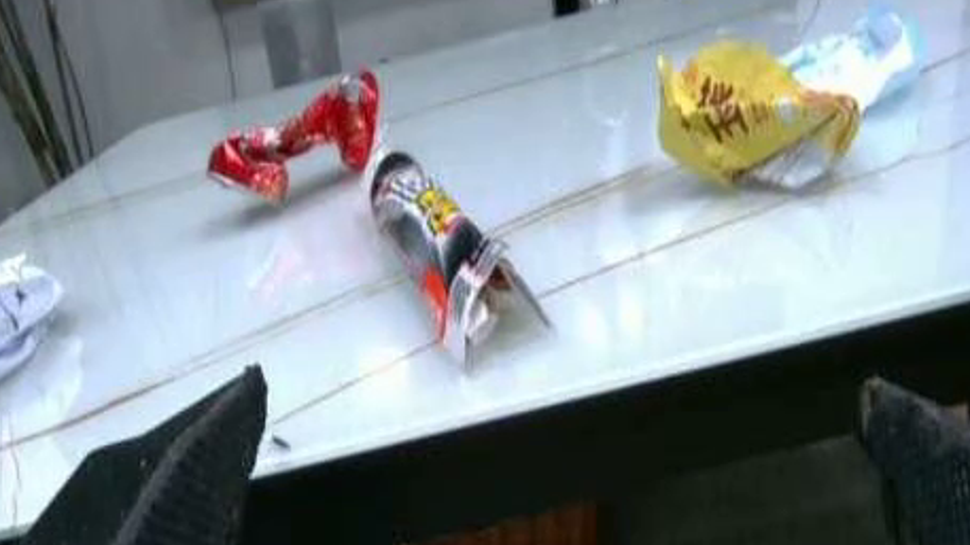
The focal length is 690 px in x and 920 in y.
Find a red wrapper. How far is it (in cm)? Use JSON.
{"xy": [251, 155], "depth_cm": 46.0}
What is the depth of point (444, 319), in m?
0.280
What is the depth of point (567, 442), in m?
0.252
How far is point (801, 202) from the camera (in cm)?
32.1
